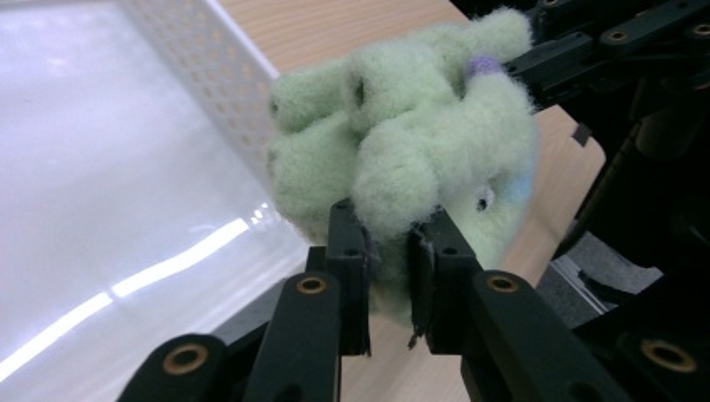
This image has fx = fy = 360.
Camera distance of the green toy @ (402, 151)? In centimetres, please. 8.3 cm
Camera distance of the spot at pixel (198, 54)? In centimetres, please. 23.8 cm
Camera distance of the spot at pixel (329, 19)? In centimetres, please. 38.4 cm
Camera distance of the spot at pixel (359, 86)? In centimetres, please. 9.9 cm
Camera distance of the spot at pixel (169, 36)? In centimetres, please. 25.3 cm
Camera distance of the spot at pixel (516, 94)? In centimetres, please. 10.6 cm
